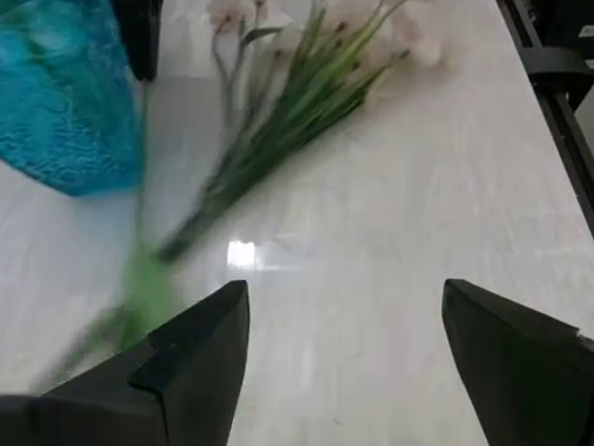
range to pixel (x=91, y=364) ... 20 centimetres
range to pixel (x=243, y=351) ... 10 centimetres
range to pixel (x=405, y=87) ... 27 centimetres
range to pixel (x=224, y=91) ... 28 centimetres
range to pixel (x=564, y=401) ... 6 centimetres
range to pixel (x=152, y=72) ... 29 centimetres
